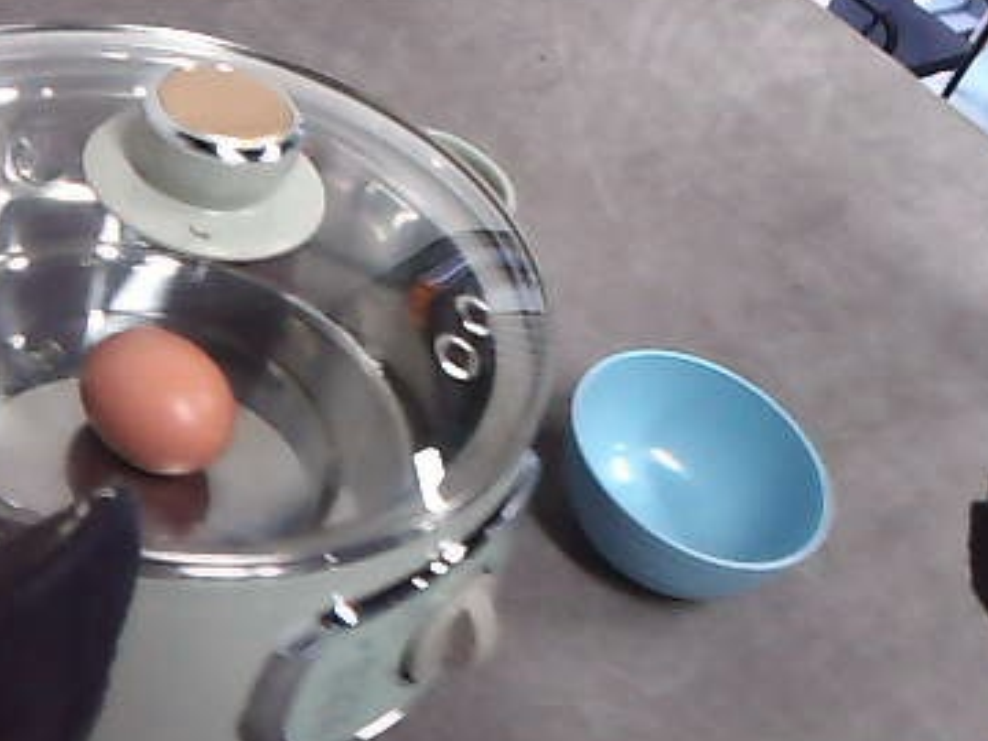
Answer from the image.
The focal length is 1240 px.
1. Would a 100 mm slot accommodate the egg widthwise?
yes
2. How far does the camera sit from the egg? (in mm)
447
